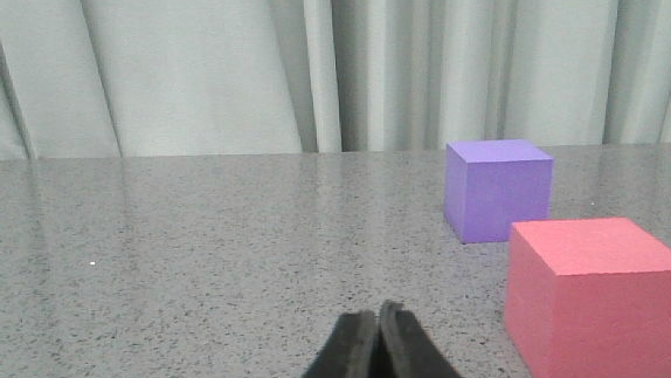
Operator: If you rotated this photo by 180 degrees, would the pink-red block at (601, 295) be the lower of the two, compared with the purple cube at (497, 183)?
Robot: no
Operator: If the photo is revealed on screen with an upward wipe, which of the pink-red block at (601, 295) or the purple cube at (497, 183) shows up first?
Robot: the pink-red block
